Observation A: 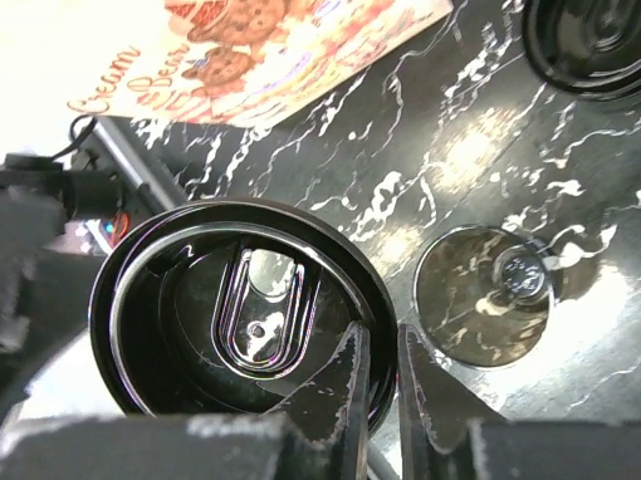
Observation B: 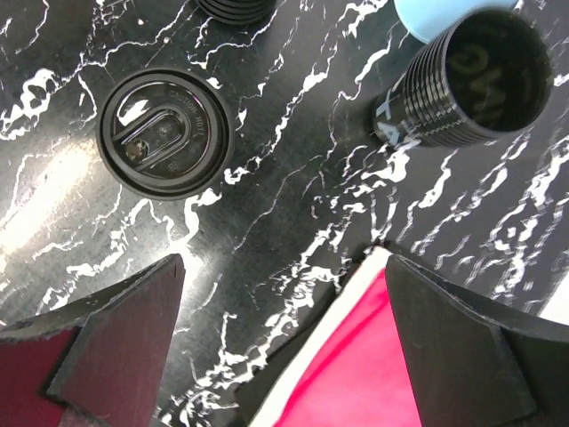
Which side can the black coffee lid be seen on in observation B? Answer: left
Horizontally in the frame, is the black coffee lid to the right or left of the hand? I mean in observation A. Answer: right
